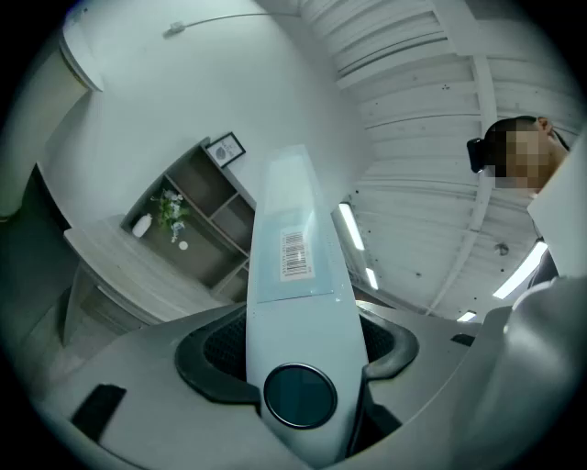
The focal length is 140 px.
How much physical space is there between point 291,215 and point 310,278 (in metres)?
0.055

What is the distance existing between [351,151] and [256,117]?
0.996 m

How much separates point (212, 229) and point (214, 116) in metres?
0.663

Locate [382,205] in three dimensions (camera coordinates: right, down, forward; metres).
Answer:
(1.399, -0.485, 2.039)

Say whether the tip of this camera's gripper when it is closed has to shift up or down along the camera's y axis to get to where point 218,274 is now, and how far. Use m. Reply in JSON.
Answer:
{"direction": "down", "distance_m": 0.203}

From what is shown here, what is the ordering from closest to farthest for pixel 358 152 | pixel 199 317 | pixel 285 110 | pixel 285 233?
pixel 199 317 < pixel 285 233 < pixel 285 110 < pixel 358 152

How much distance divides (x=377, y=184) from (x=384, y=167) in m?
0.322

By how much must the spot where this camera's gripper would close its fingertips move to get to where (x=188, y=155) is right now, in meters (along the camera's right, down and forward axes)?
(-0.520, -0.429, 0.397)

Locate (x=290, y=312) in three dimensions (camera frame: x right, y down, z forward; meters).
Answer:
(-0.004, 0.051, 0.084)

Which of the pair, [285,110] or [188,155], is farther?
[285,110]

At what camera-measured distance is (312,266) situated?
9.8cm

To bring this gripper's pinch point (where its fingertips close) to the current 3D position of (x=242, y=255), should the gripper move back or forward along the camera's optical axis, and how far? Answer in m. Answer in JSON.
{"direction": "forward", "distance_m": 0.715}

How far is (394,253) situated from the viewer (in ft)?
8.659

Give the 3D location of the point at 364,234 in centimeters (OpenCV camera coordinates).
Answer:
(154.9, -0.4, 297.4)

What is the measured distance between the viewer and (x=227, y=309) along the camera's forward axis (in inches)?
3.34

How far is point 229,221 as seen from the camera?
0.796 metres

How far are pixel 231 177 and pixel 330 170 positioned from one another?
835 millimetres

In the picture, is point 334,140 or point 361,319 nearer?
point 361,319

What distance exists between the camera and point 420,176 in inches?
49.48

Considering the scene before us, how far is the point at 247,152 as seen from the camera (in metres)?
0.750

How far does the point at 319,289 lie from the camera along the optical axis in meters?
0.090

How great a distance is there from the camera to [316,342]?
69mm

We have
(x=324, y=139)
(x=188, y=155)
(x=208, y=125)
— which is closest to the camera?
(x=188, y=155)

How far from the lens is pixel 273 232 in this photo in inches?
4.47

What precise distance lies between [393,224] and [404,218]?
0.838ft

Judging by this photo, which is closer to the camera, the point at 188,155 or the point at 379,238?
the point at 188,155

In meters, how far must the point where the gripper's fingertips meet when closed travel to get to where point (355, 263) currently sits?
4.764
